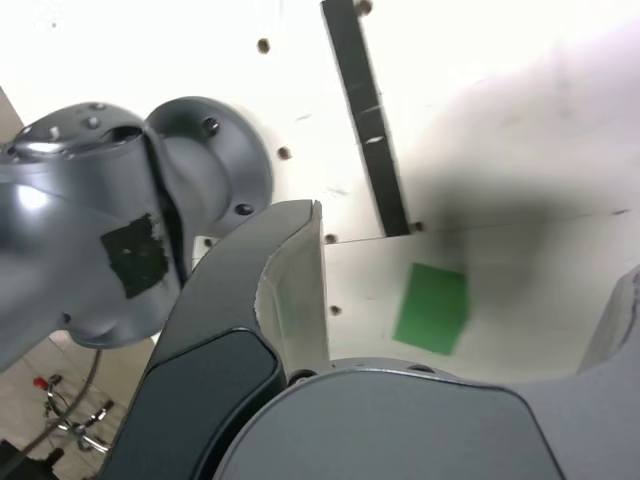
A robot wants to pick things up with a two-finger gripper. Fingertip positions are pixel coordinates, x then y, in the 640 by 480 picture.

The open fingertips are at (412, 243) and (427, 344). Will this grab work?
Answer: Yes

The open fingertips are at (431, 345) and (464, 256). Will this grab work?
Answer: Yes

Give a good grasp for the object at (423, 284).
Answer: [[387, 287], [477, 313]]

